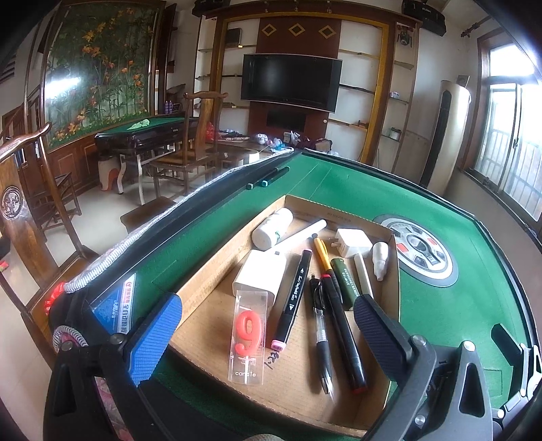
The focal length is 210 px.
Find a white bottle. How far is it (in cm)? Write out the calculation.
Position in the image: (272, 228)
Opposite edges: (264, 220), (281, 237)
Span in pixels = √((281 - 264)² + (237 - 220)²) = 24 px
Physical span ≈ 3.3 cm
Distance from the camera = focal length · physical span / span in pixels = 210 · 3.3 / 24 = 28.9 cm
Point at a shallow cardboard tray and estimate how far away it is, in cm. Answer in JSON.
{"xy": [210, 271], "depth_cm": 21.7}
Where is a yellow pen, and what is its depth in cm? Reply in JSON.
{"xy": [322, 253], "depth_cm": 28.2}
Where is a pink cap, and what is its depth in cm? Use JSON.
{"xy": [277, 345], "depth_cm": 16.8}
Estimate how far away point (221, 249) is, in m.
0.230
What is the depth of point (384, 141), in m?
1.936
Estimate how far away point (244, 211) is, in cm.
37.5
